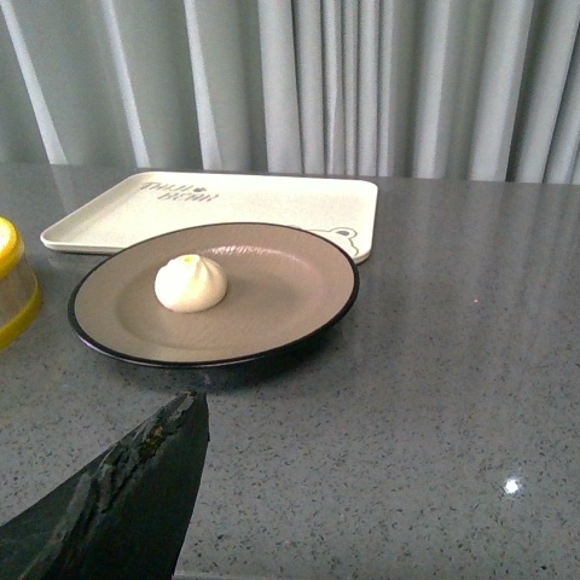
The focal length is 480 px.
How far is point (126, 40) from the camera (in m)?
0.689
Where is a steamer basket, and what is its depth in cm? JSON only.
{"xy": [4, 293], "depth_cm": 37.8}
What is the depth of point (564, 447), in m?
0.306
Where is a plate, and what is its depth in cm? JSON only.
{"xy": [294, 283], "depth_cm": 42.9}
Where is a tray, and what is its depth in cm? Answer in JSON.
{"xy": [151, 204], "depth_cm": 65.8}
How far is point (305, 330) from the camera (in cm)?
33.7
